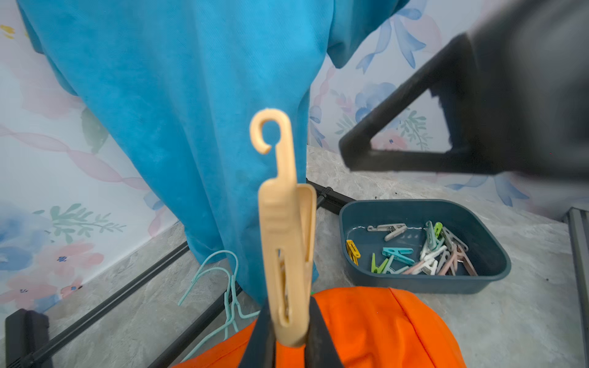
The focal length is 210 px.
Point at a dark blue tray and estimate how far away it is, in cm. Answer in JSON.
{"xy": [389, 211], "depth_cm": 43.7}
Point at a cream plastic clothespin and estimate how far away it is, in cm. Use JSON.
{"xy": [287, 200], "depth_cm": 6.7}
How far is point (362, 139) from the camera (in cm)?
10.4
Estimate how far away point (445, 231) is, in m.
0.413
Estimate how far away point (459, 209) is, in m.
0.398
